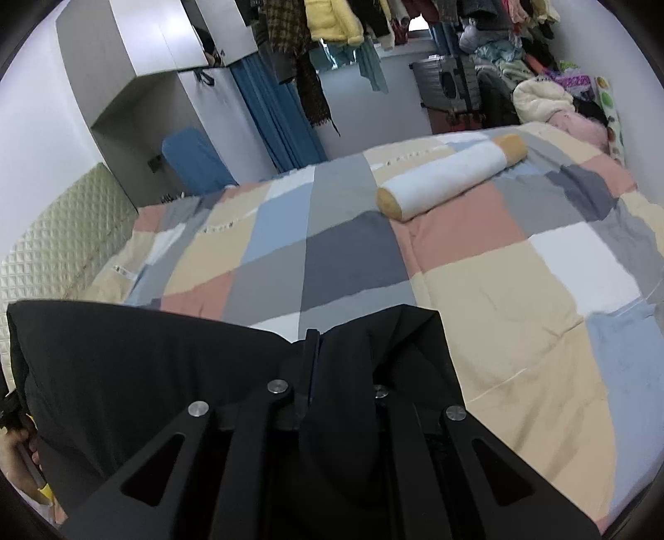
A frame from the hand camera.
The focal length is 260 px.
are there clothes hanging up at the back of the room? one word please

yes

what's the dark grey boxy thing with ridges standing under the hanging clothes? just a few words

a hard-shell suitcase

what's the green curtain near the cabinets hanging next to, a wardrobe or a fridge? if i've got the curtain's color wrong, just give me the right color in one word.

blue

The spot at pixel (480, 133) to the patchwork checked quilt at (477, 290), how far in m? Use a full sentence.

Going straight from the spot at pixel (480, 133) to the patchwork checked quilt at (477, 290) covers 0.664 meters.

